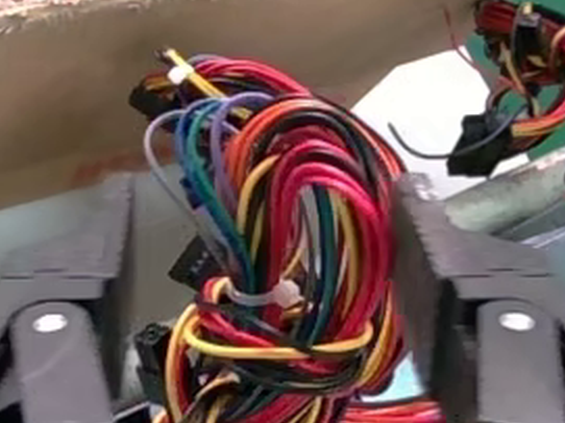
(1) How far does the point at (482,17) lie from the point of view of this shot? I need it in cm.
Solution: 46.3 cm
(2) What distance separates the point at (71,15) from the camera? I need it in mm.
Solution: 323 mm
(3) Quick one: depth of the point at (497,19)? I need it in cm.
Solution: 44.9 cm
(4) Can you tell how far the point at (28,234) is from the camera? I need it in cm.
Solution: 56.6 cm
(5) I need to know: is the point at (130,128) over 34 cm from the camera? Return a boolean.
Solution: true
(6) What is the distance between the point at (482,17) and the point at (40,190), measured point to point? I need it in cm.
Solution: 27.6 cm
